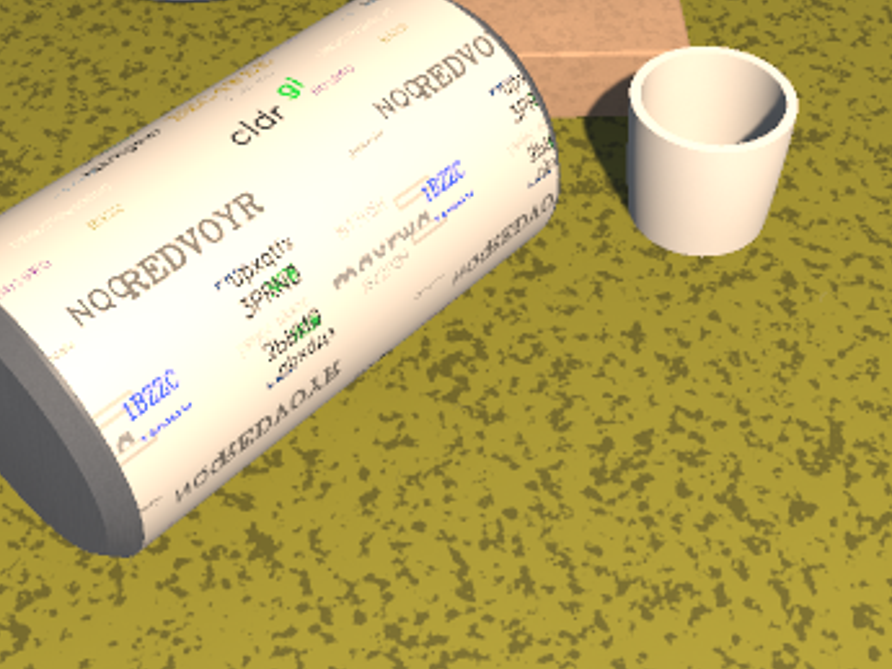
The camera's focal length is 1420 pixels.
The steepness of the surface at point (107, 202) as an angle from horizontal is 4 deg.
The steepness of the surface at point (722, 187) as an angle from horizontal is 87 deg.
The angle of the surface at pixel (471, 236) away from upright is 7 deg.
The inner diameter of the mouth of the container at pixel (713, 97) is 33 millimeters.
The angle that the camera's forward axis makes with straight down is 41 deg.
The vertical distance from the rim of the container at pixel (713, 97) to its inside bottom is 30 millimeters.
